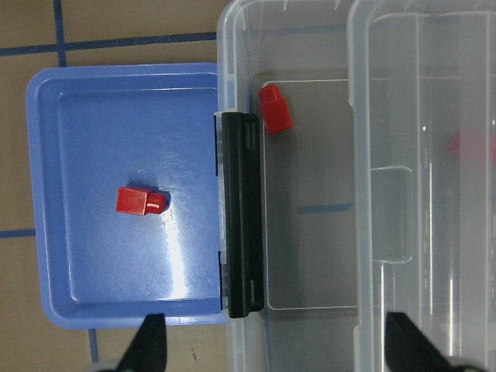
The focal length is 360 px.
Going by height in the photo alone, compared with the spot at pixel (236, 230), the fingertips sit lower.
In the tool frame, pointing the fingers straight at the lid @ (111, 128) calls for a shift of 0.20 m to the left and 0.10 m up.
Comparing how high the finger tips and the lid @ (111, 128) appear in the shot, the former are lower.
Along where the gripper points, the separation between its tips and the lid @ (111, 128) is 0.33 m.
